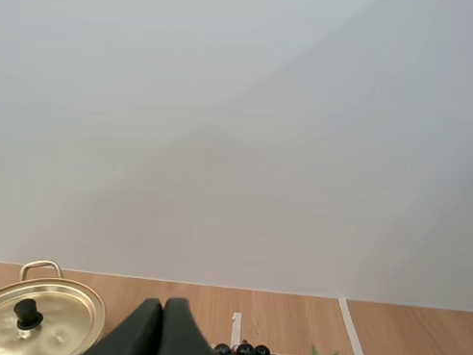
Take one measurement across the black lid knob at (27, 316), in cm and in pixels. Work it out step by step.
Physical size ≈ 3.3 cm
Opposite edges: (19, 301), (33, 327)
Size in the image = sqrt((33 - 19)^2 + (327 - 301)^2) = 30 px
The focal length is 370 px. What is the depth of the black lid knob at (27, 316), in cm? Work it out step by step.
Distance = focal length * physical size / size in the image = 370 * 3.3 / 30 = 40.7 cm
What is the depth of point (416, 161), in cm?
48.3
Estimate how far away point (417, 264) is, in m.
0.552
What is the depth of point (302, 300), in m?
0.589
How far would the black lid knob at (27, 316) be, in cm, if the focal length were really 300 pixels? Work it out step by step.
Distance = focal length * physical size / size in the image = 300 * 3.3 / 30 = 33.0 cm
